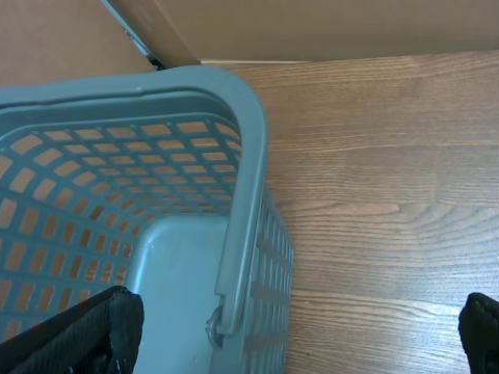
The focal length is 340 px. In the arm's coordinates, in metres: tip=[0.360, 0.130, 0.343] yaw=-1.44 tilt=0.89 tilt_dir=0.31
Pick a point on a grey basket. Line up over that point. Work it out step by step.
Grey basket: at (107, 164)
Spot straight below the gripper: (357, 330)
Error right in the image ≈ -0.245 m
Error up in the image ≈ 0.157 m
Image right, in the arm's axes = (cos(yaw), sin(yaw)) = (cos(-1.44), sin(-1.44)) = (0.130, -0.991)
Image up, in the arm's axes = (-sin(yaw), cos(yaw)) = (0.991, 0.130)
Move = error right * image right + error up * image up = -0.245 * (0.130, -0.991) + 0.157 * (0.991, 0.130) = (0.124, 0.263) m
Target = tip + move = (0.360, 0.130) + (0.124, 0.263) = (0.484, 0.393) m
Length of the move = sqrt(0.124^2 + 0.263^2) = 0.291 m
Lined up before the move (within 0.02 m)? 0.291 >= 0.02, so no
